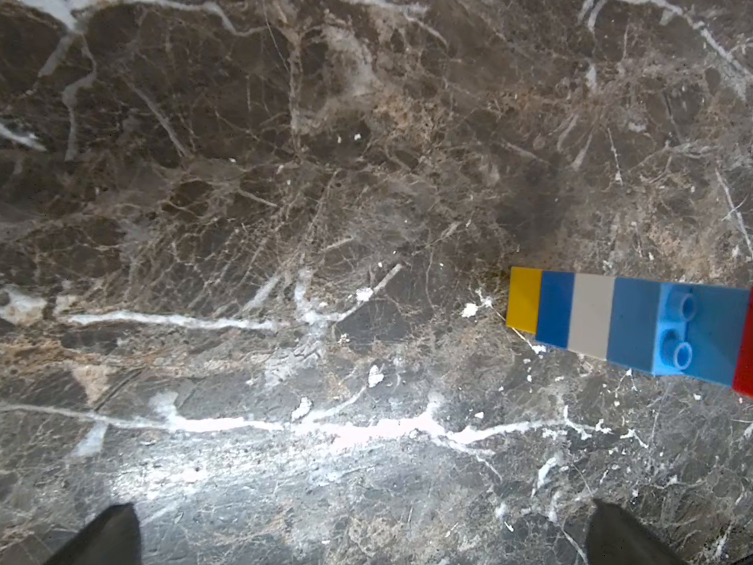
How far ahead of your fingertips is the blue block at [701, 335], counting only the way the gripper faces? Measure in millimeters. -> 67 millimeters
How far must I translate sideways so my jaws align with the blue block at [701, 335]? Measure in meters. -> 0.115 meters right
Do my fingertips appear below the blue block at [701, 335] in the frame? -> yes
